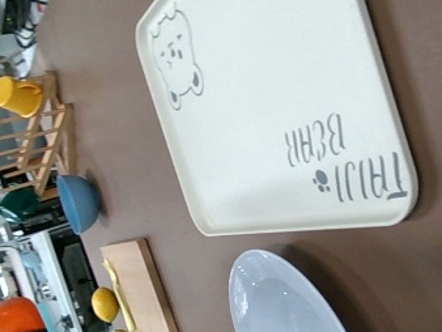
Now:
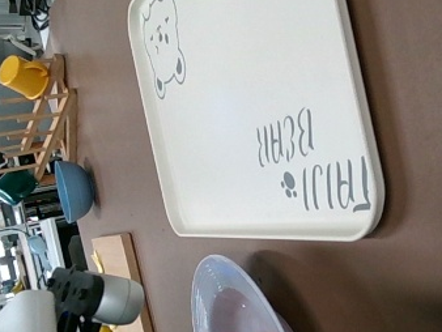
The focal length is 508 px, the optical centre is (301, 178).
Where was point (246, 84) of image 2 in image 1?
[271, 93]
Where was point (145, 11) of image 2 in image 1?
[154, 29]
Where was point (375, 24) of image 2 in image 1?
[400, 39]
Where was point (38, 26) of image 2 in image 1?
[24, 44]
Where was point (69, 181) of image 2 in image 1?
[76, 193]
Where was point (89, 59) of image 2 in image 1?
[86, 74]
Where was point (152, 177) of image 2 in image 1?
[168, 183]
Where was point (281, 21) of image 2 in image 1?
[306, 37]
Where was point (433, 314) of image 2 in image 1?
out of view
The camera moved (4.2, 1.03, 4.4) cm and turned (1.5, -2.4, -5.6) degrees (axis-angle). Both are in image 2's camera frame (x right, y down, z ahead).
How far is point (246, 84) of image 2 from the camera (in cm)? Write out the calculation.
In image 1: (271, 93)
Lens distortion: small
With the camera's turn undone = (271, 93) rotated by (-1.5, 2.4, 5.6) degrees = (300, 105)
Disparity in x = 300 − 246 = 54 px
Pixels from centre = 300 − 301 = -1 px
Depth = (focal length × move right − pixels from centre × move ahead) ÷ disparity = (508 × 4.2 − (-1) × 4.4) ÷ 54 = (2133.6 − (-4.4)) ÷ 54 = 2138 ÷ 54 = 39.6 cm
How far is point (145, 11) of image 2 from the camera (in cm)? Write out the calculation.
In image 1: (154, 29)
Lens distortion: small
With the camera's turn undone = (154, 29) rotated by (-1.5, 2.4, 5.6) degrees = (192, 32)
Disparity in x = 192 − 145 = 47 px
Pixels from centre = 192 − 301 = -109 px
Depth = (focal length × move right − pixels from centre × move ahead) ÷ disparity = (508 × 4.2 − (-109) × 4.4) ÷ 47 = (2133.6 − (-479.6)) ÷ 47 = 2613.2 ÷ 47 = 55.6 cm
